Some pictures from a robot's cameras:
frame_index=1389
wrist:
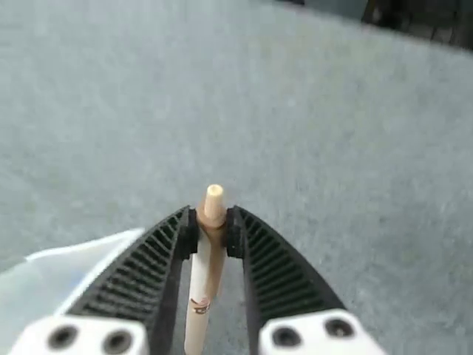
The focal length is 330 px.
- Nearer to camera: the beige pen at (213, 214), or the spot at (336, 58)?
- Closer: the beige pen at (213, 214)
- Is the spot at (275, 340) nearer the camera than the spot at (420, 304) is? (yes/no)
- Yes
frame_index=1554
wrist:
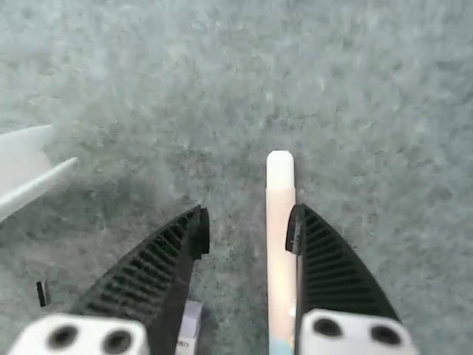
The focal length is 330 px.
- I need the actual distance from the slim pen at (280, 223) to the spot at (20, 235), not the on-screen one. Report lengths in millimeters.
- Approximately 123 mm.
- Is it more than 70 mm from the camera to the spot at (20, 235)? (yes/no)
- Yes
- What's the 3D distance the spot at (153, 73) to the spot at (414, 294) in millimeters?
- That's roughly 143 mm.
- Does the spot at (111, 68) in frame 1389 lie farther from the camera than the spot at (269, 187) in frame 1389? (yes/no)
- Yes
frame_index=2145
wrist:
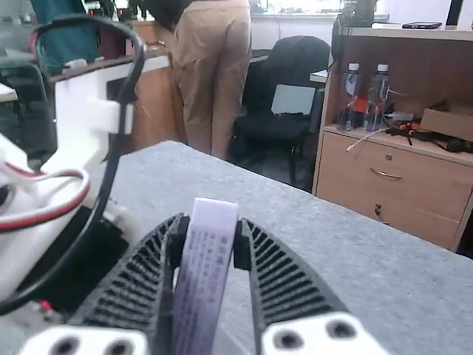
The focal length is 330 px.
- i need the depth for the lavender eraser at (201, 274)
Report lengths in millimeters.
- Around 118 mm.
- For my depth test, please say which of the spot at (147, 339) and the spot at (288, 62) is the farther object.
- Farther: the spot at (288, 62)
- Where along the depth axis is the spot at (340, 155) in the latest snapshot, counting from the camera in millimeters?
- It's about 1203 mm away.
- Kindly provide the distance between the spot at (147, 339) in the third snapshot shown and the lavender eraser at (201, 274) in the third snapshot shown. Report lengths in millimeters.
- About 43 mm.
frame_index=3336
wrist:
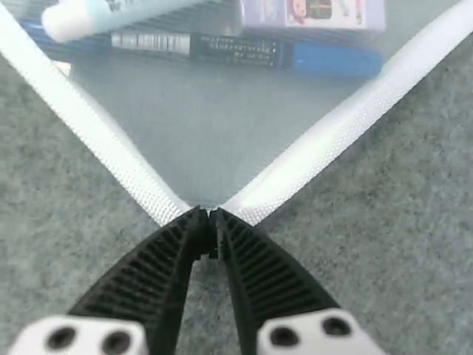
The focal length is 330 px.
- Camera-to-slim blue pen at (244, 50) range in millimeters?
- Around 141 mm.
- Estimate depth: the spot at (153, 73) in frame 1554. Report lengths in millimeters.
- The camera is 147 mm from the spot at (153, 73) in frame 1554.
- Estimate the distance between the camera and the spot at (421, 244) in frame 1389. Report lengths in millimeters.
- Estimated at 273 mm.
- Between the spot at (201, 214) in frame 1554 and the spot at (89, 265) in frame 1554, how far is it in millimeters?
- Looks like 67 mm.
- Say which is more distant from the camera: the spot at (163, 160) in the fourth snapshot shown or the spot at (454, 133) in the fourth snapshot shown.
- The spot at (454, 133) in the fourth snapshot shown, by depth.
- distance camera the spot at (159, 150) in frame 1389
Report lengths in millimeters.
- About 330 mm from the camera.
